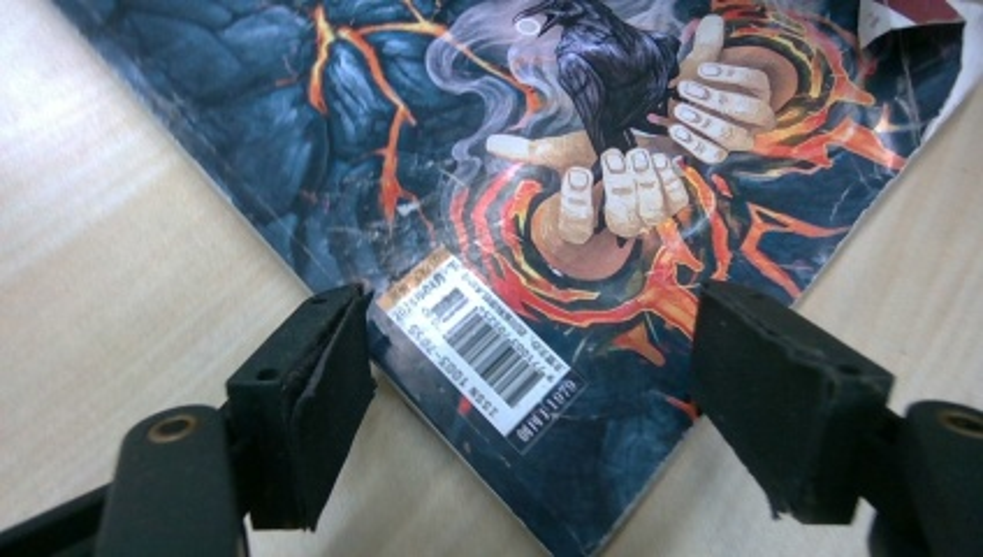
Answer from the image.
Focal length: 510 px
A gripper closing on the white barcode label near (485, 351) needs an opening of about 1.7 centimeters.
